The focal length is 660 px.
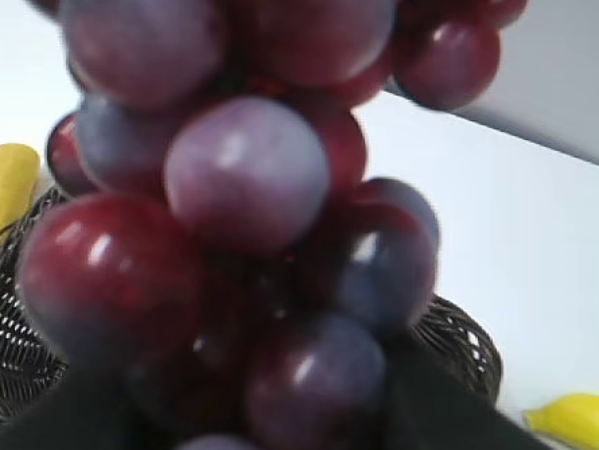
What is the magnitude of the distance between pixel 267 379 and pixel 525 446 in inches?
1.14

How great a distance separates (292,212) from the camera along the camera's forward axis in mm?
74

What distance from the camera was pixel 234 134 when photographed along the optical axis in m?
0.071

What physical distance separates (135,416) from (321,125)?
0.044m

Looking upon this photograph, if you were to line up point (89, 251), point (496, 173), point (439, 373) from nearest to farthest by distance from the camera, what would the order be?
1. point (89, 251)
2. point (439, 373)
3. point (496, 173)

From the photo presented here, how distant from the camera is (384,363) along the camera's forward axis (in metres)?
0.090

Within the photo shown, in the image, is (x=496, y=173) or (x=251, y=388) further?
(x=496, y=173)

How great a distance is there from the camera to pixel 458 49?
0.326 ft

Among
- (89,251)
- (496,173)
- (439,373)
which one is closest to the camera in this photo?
(89,251)

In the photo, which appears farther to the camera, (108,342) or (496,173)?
(496,173)

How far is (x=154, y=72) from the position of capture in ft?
0.229

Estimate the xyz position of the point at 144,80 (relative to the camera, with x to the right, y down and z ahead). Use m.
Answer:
(-0.017, -0.016, 0.070)

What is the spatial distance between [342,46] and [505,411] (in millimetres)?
367

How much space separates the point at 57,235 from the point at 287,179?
2.5cm

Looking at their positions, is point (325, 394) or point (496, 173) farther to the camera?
point (496, 173)

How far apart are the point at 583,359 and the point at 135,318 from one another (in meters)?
0.393

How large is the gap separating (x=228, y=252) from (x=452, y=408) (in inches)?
1.27

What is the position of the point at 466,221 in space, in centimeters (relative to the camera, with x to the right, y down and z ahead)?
(11.4, -0.3, 46.1)

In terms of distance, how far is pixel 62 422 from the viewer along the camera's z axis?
7.6cm

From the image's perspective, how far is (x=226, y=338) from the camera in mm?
81

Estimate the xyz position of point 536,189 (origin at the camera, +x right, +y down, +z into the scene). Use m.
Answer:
(0.162, -0.025, 0.464)

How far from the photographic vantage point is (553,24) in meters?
0.395

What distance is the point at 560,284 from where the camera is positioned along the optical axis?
432mm
